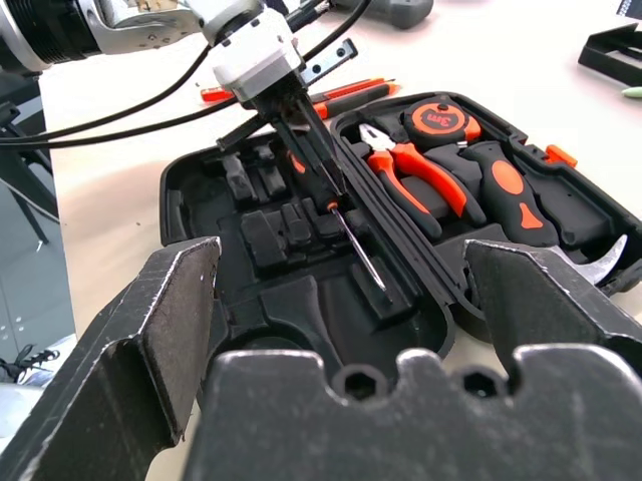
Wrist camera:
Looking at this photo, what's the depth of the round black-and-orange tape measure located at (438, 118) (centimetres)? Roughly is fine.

35 centimetres

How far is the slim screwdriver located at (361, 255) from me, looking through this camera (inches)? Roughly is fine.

10 inches

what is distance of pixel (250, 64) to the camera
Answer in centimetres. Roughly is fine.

22 centimetres

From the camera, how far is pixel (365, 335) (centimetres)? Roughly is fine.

22 centimetres

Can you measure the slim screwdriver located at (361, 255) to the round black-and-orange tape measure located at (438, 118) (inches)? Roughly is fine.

7 inches

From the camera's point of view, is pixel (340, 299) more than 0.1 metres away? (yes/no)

Yes

